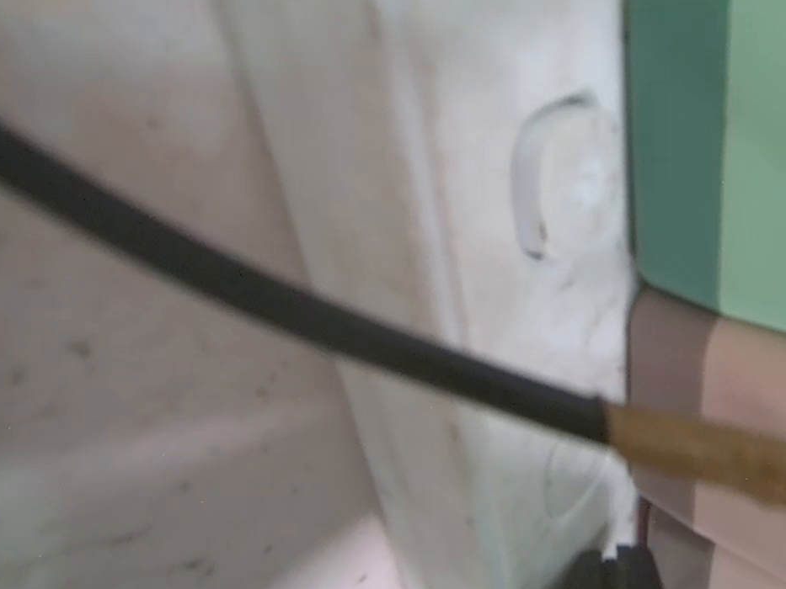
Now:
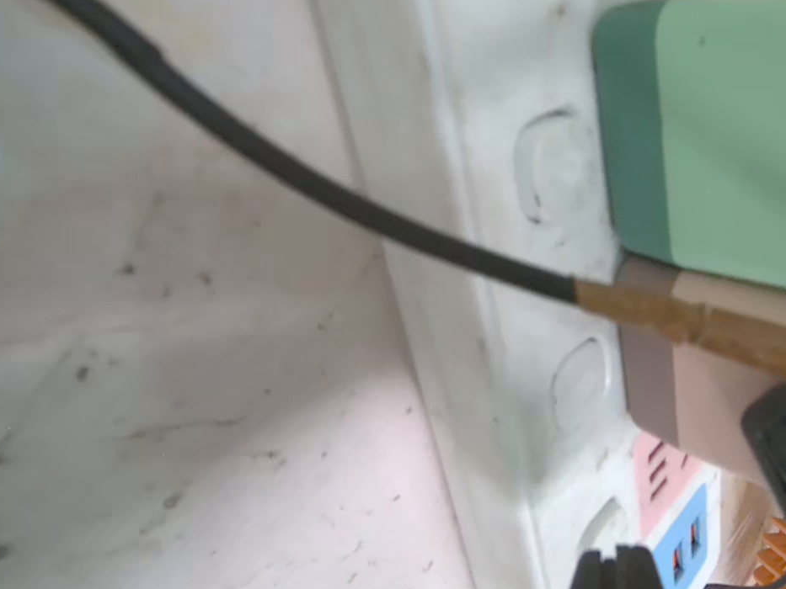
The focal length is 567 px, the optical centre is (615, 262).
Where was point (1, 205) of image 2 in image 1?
out of view
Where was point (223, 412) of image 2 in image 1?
[119, 525]
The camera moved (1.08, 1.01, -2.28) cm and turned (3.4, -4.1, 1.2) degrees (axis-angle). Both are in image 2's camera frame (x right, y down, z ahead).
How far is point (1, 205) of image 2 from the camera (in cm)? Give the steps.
Same point in image 1: out of view, so can't triangulate
Depth ≈ 6.3 cm
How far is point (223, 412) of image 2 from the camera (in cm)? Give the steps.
Same point in image 1: (119, 525)
Lens distortion: small, but non-square pixels can throw off triangulation
Depth ≈ 8.6 cm
